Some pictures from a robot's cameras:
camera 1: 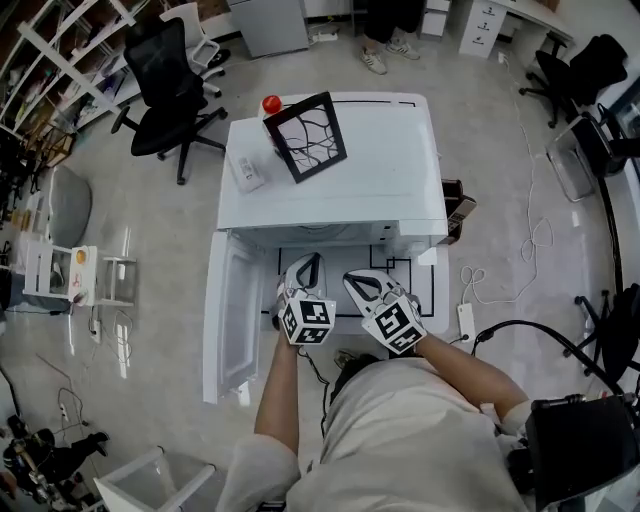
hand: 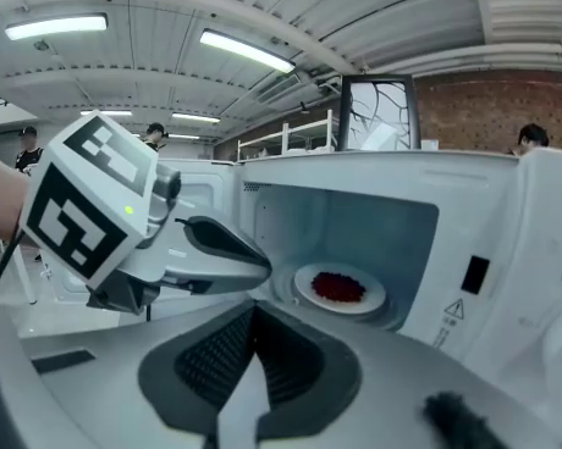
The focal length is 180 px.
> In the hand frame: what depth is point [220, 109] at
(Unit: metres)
3.54
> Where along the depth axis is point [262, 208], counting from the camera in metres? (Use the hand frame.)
0.36
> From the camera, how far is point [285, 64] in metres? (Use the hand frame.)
1.71
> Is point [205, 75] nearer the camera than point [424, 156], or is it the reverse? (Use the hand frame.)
point [424, 156]
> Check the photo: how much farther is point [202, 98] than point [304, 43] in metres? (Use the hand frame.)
1.52
